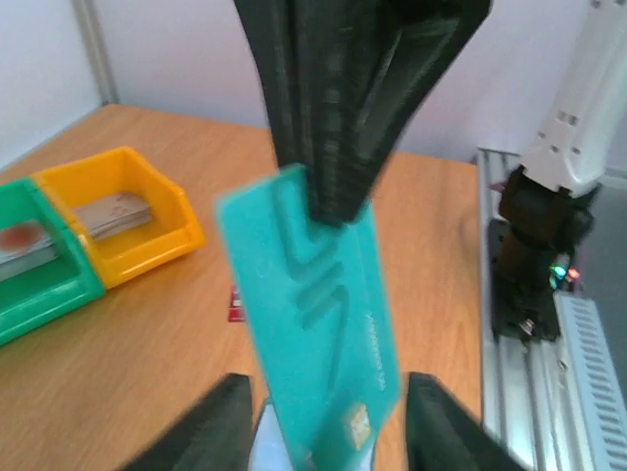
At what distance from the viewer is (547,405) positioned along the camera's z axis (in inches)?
15.37

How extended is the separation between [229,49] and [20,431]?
2.067 ft

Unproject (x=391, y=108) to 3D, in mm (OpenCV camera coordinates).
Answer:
(20, -32, 109)

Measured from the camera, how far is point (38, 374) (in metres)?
0.41

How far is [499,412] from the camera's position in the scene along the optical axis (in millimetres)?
386

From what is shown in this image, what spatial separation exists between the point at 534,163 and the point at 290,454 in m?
0.42

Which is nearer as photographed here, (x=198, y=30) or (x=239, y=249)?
(x=239, y=249)

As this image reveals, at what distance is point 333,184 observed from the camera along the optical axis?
0.315 ft

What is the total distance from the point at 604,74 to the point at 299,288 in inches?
14.53

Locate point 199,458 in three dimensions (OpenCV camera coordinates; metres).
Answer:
(-0.019, 0.037, 0.071)

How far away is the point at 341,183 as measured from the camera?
0.320 feet

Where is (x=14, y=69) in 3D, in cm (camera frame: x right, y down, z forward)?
(-46.2, -25.7, 68.4)

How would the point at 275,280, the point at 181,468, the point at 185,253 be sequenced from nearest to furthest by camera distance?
the point at 181,468
the point at 275,280
the point at 185,253

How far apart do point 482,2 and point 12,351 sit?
490 mm

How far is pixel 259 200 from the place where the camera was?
0.282 ft

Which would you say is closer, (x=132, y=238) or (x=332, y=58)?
(x=332, y=58)

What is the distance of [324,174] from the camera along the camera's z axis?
95 mm

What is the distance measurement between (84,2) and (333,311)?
882mm

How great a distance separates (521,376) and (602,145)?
0.23 m

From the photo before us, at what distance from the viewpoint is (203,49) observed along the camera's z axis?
30.27 inches

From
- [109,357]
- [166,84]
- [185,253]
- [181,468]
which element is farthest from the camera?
[166,84]

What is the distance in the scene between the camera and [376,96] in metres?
0.11

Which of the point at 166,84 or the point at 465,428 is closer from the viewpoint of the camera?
the point at 465,428
